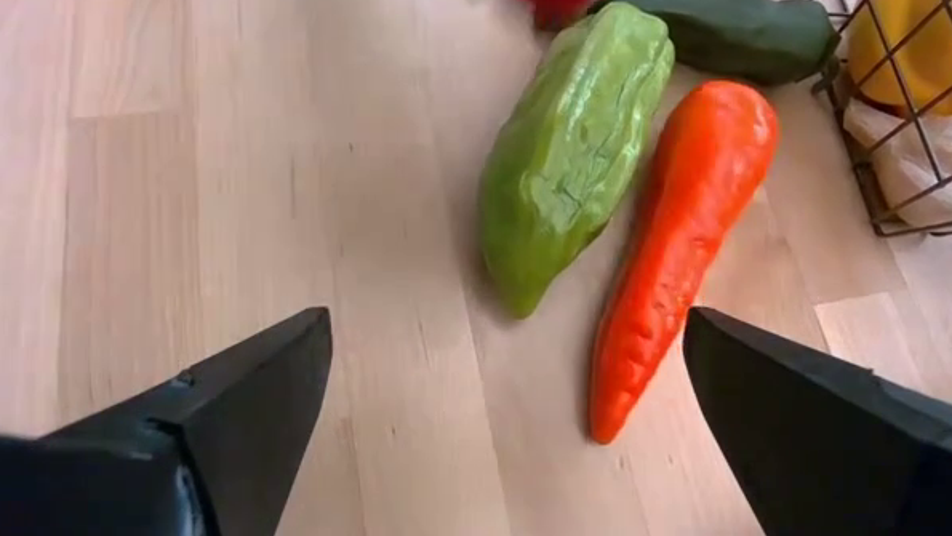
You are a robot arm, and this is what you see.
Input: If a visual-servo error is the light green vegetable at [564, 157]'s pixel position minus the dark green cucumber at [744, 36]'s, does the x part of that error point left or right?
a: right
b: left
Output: b
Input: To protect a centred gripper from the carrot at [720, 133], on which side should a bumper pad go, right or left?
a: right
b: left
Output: a
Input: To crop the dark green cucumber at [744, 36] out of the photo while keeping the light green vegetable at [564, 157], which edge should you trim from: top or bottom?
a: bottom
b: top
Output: b
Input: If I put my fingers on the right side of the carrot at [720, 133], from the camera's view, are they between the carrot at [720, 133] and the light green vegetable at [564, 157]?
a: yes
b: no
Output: b
